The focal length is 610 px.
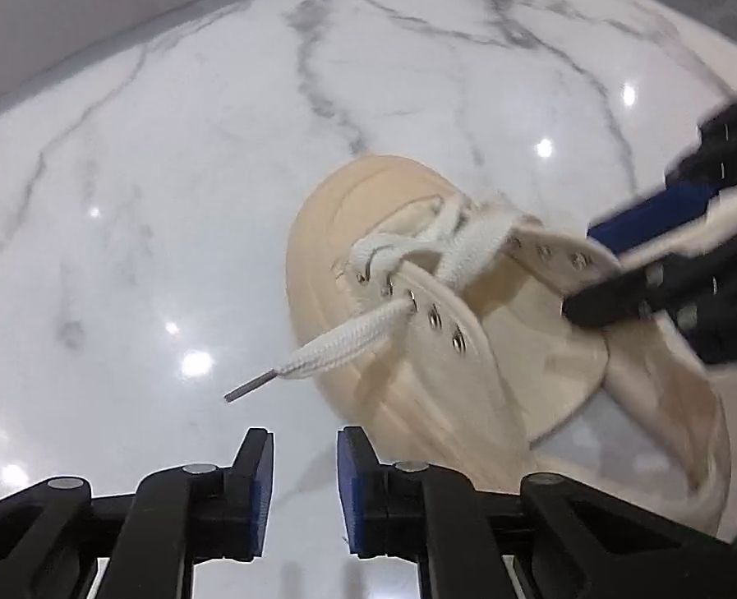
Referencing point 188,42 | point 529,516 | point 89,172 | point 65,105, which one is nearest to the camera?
point 529,516

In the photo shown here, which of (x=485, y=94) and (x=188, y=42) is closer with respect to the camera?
(x=485, y=94)

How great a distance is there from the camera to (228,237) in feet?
1.16

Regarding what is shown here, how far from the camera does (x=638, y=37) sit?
503 mm

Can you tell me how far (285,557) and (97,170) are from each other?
29.8 cm

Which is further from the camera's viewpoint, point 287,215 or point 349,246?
point 287,215

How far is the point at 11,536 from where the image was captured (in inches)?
3.00

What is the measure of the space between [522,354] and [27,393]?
0.822 ft

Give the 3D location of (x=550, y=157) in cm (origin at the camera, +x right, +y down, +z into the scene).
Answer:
(12.4, -9.5, 39.3)

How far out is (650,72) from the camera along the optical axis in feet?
1.52

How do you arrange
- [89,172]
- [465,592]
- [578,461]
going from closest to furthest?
[465,592], [578,461], [89,172]

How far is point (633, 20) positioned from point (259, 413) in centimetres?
51.5

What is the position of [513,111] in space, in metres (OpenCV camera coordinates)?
(0.107, -0.136, 0.425)

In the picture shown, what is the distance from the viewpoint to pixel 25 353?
0.31 meters

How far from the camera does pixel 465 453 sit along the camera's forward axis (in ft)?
0.70

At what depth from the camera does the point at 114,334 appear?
31.3cm

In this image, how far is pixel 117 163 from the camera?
1.317 feet

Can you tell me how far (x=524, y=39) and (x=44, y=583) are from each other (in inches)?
20.90

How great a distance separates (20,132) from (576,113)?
1.446 feet

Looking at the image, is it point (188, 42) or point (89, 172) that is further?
point (188, 42)

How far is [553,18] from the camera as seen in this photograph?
0.52 meters

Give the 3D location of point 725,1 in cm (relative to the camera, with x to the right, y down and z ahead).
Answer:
(111.8, -89.8, 148.7)

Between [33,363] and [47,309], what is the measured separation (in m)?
0.04
